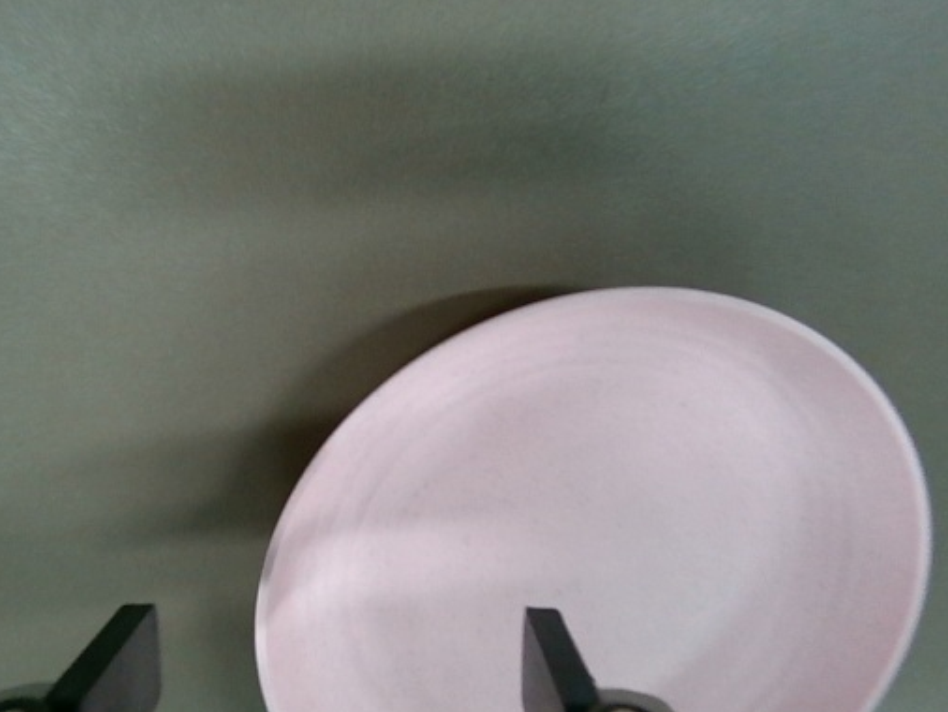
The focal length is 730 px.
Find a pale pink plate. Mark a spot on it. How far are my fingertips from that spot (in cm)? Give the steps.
Where the fingertips would meet: at (338, 659), depth ≈ 16.4 cm
Pale pink plate: at (667, 465), depth ≈ 22.2 cm
Forward = object depth − fingertip depth = 22.2 − 16.4 = 5.8 cm
Right of the fingertips ≈ 9.7 cm
Down from the fingertips ≈ -3.7 cm
Total distance = √(forward² + right² + down²) = √(5.8² + 9.7² + (-3.7)²) = 11.9 cm
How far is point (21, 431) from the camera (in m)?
0.191
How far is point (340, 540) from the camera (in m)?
0.209
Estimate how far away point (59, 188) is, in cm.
17.2
